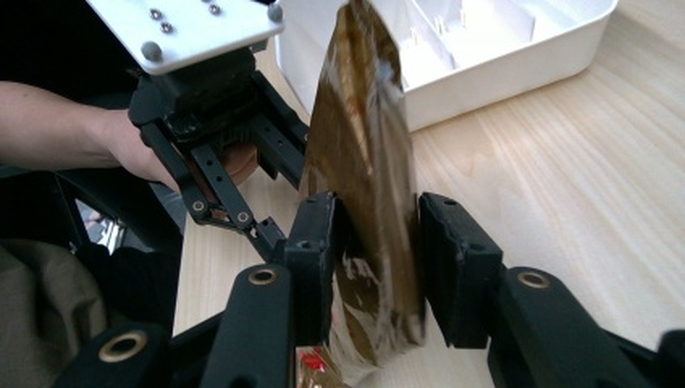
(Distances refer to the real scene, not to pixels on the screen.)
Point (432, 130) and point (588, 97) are 11.4 centimeters apart.
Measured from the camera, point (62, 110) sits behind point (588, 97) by 4.1 centimeters.
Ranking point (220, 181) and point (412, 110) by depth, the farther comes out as point (412, 110).
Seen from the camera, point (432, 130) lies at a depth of 28.6 centimeters.
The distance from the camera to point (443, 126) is 28.5 centimeters.
